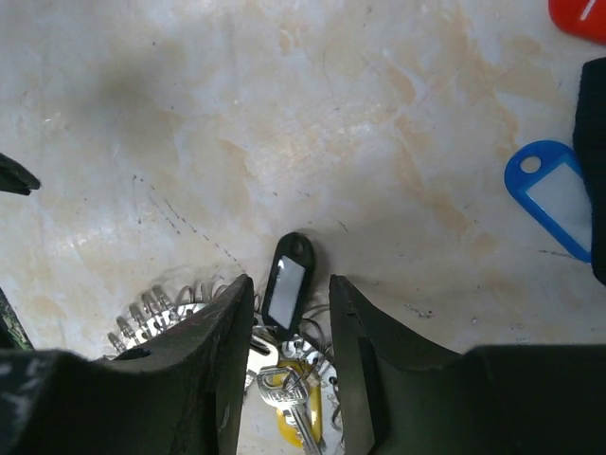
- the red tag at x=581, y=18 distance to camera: 10.8cm
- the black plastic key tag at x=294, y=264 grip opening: 1.8cm
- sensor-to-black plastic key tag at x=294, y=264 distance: 15.2cm
